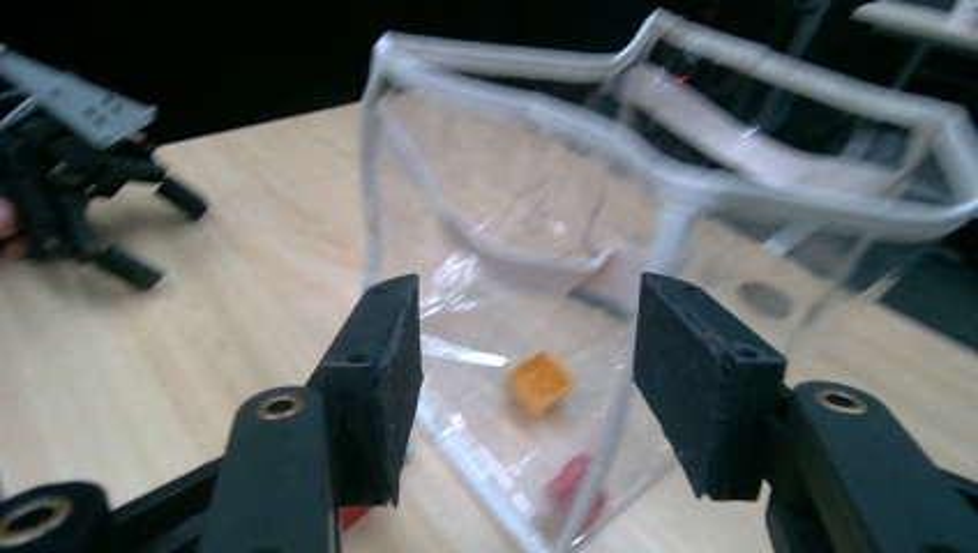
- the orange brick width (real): 4.3 centimeters.
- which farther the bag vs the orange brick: The orange brick.
